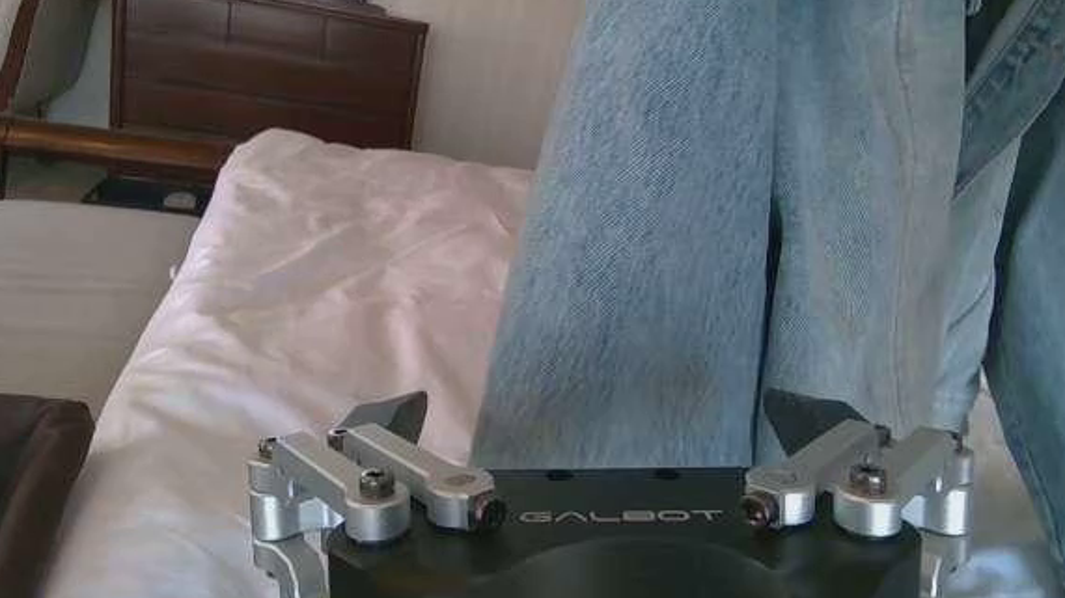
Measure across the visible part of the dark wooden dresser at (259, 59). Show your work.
Real span ≈ 114.1 cm
Edge pixels: (115, 48), (418, 72)
Span in the image = √((418 − 115)² + (72 − 48)²) = 304 px
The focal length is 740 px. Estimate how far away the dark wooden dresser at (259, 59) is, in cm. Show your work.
Distance = focal length × real span / span in the image = 740 × 114.1 / 304 = 277.7 cm
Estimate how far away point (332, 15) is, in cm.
294.9
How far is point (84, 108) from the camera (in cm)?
317.8
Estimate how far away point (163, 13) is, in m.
2.77
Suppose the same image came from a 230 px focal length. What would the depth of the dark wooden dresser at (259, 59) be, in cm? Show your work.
Distance = focal length × real span / span in the image = 230 × 114.1 / 304 = 86.3 cm
